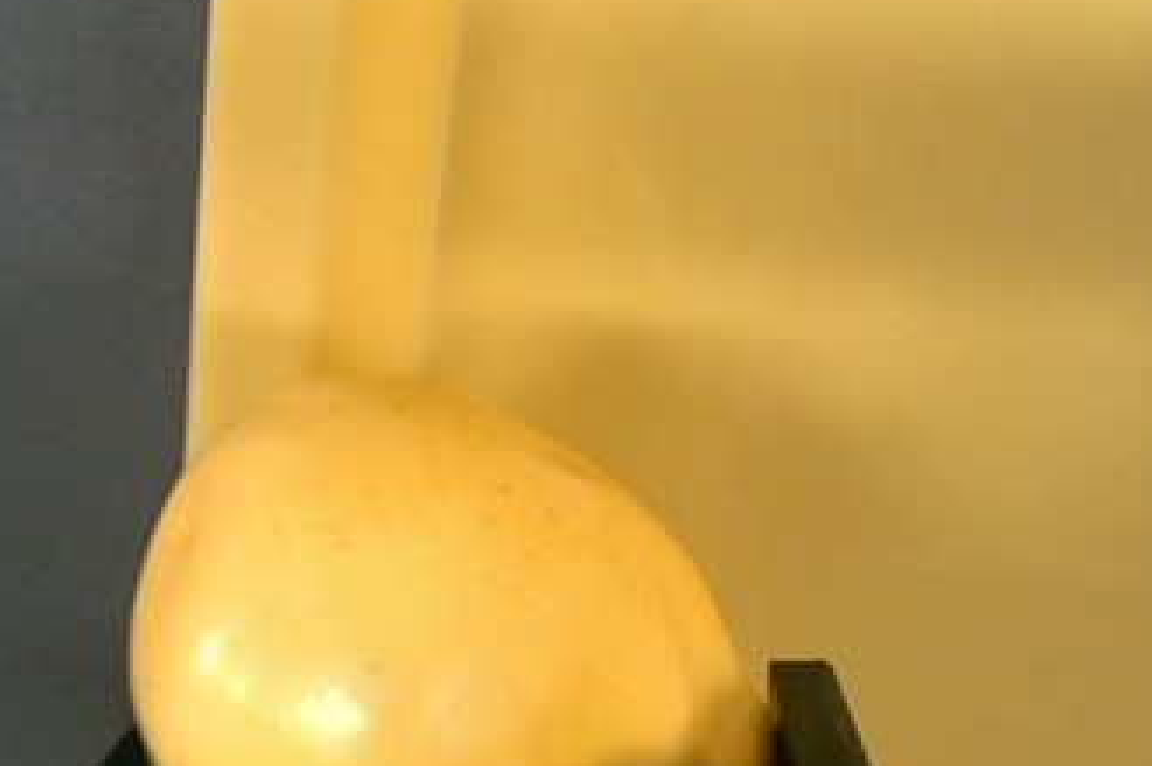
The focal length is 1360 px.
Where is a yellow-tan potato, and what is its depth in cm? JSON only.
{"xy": [439, 676], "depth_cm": 11.3}
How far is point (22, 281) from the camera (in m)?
0.191
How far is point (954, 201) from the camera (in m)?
0.181
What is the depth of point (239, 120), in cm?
15.4
